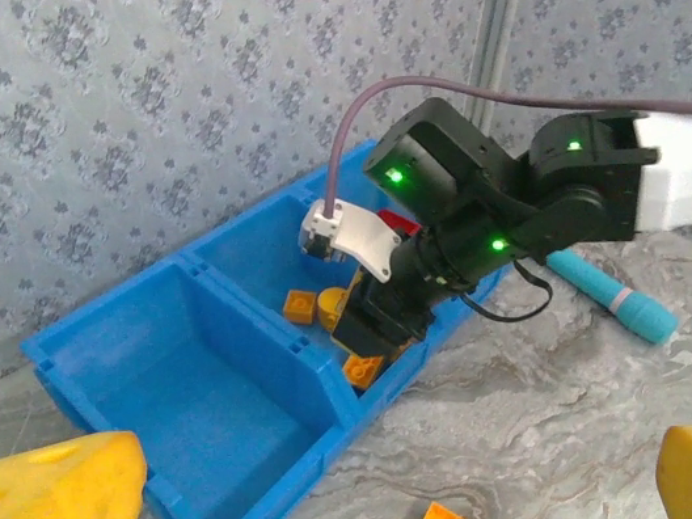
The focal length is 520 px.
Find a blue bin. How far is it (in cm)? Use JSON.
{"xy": [240, 405], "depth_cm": 51.1}
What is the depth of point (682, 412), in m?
0.549
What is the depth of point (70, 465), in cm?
7.6
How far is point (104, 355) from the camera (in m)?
0.480
